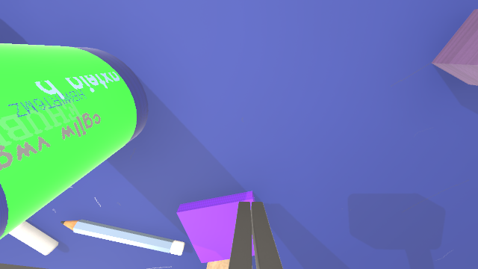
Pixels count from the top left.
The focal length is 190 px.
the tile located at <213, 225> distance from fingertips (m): 0.043
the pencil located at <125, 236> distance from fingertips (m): 0.115
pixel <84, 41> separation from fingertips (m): 0.144
